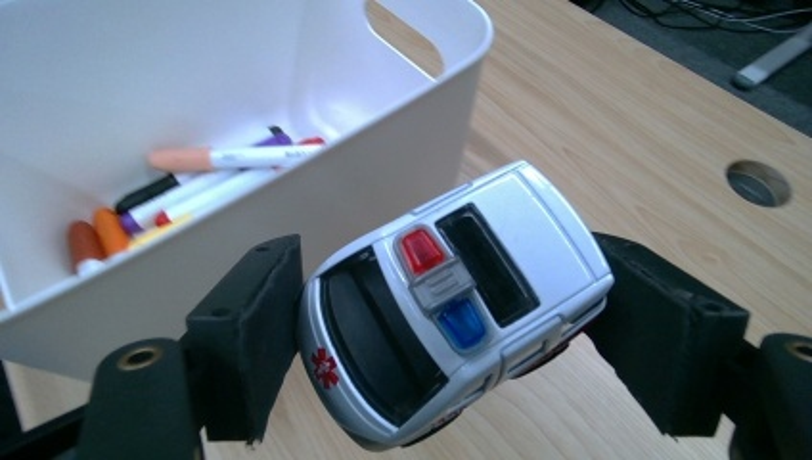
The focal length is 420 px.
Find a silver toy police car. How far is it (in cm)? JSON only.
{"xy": [449, 299], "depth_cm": 7.5}
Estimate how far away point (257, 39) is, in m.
0.299
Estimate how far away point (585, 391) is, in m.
0.253
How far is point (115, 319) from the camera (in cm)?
15.3
